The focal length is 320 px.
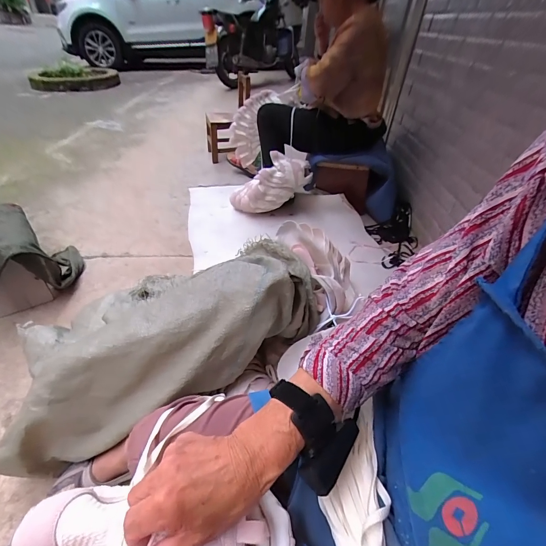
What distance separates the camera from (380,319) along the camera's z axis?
0.312m

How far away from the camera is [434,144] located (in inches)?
53.50

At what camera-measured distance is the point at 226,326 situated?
585 mm

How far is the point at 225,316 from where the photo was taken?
59.7 cm

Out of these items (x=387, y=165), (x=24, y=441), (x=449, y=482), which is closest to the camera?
(x=449, y=482)

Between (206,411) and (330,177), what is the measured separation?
4.397ft

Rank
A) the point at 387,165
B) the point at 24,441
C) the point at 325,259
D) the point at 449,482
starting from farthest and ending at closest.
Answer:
1. the point at 387,165
2. the point at 325,259
3. the point at 24,441
4. the point at 449,482

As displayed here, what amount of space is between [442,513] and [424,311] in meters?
0.152

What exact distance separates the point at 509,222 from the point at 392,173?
1.381 m

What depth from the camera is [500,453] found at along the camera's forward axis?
206 millimetres

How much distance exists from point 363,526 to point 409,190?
1.460 m

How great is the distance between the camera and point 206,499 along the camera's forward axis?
0.792 feet

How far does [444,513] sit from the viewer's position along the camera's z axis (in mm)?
227

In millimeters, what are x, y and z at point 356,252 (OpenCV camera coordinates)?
(360, -88, 1358)

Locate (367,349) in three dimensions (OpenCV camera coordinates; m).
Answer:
(0.091, 0.074, 0.304)

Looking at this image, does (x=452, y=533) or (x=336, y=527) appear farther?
(x=336, y=527)

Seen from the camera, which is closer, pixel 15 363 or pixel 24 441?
pixel 24 441

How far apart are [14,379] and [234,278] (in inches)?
29.52

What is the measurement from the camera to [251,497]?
25.7 cm

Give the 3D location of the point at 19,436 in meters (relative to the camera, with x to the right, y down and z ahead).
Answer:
(-0.474, 0.305, 0.591)

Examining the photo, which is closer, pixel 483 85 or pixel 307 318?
pixel 307 318

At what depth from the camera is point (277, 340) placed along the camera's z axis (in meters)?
0.776

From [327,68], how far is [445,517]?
1.355m
